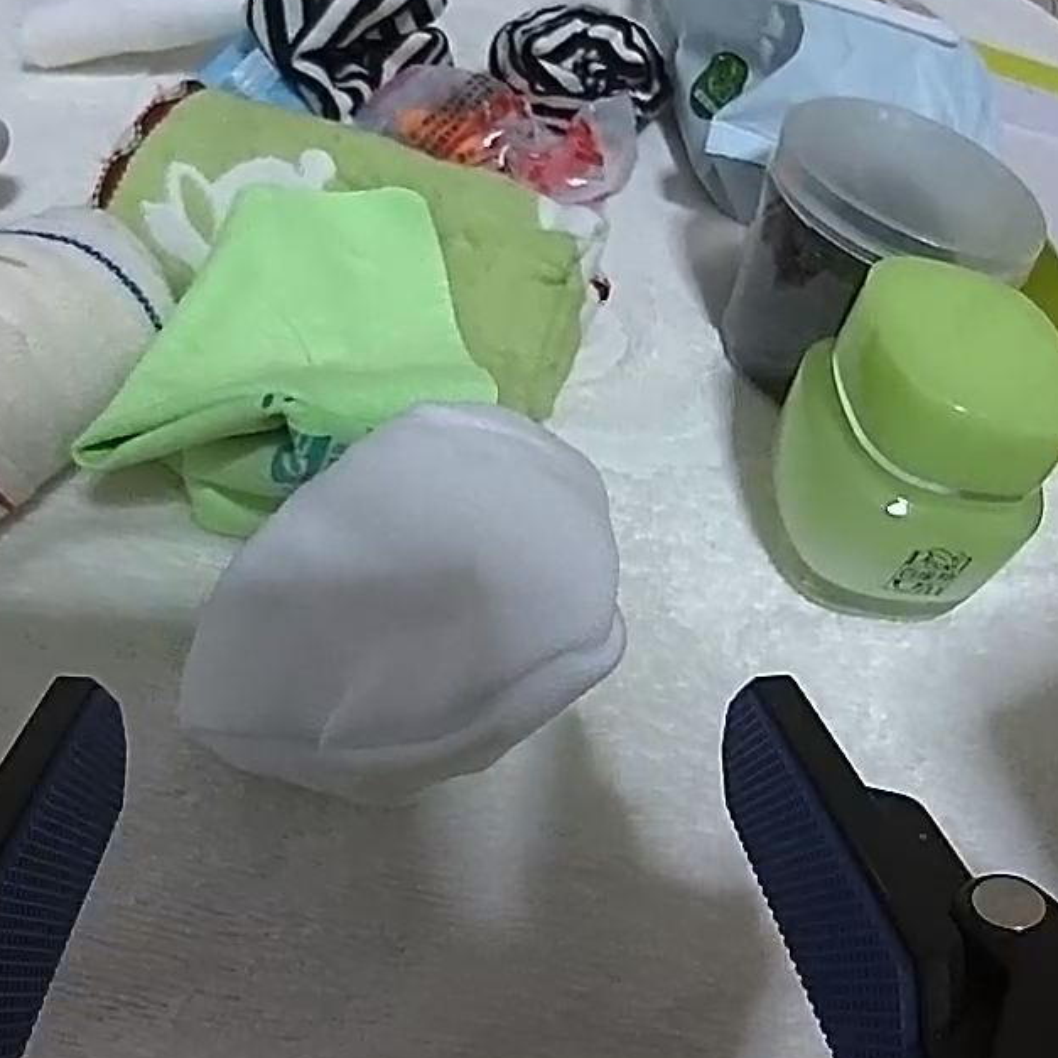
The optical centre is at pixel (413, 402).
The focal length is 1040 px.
Locate the pale blue sock ball in 3D relative to the camera. Output x, y, z in cm, where the axes are x right, y down, z forward.
=> [-0.2, 2.4, 13.1]
